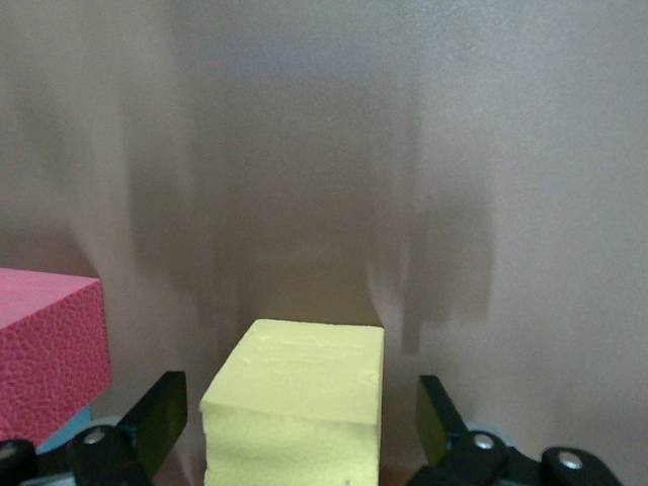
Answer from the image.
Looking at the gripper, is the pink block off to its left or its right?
left
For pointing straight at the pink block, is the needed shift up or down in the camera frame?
up
